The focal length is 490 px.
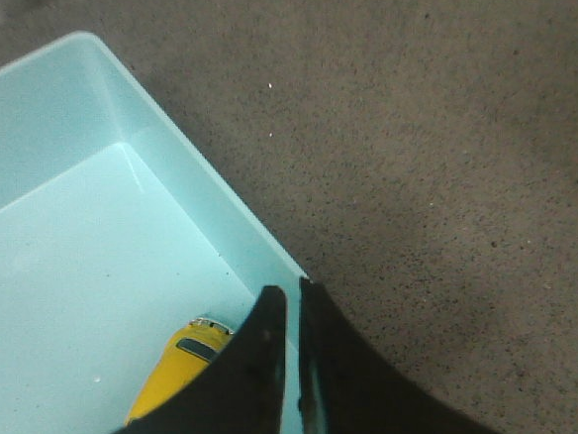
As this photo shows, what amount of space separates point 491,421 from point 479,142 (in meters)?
0.227

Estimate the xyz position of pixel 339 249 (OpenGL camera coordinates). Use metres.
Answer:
(0.039, -0.024, -0.371)

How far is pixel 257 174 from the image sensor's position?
0.400 metres

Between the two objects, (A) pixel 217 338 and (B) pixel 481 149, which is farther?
(B) pixel 481 149

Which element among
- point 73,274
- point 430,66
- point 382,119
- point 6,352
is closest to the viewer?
point 6,352

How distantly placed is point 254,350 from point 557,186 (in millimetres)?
400

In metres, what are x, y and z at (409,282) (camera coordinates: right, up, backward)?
(0.088, -0.048, -0.360)

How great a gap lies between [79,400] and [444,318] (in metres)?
0.247

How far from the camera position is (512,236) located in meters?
0.382

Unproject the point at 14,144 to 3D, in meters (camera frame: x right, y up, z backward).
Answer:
(-0.178, 0.047, -0.320)

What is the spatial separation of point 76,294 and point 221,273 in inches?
3.89

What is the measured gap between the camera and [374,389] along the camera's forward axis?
7.0 cm

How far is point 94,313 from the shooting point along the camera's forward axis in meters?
0.335

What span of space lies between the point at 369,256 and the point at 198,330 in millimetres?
140

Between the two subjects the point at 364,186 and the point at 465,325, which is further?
the point at 364,186

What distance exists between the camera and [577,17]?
0.508 meters

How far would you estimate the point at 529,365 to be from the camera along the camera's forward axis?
33.5 cm

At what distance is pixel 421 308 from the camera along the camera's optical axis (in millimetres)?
351

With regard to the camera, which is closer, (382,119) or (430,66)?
(382,119)

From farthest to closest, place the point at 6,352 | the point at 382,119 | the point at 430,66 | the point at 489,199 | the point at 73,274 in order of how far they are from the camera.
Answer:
the point at 430,66, the point at 382,119, the point at 489,199, the point at 73,274, the point at 6,352

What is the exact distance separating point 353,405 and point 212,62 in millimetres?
435

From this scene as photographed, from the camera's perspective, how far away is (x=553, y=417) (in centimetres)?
32.0

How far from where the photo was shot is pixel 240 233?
0.285 metres
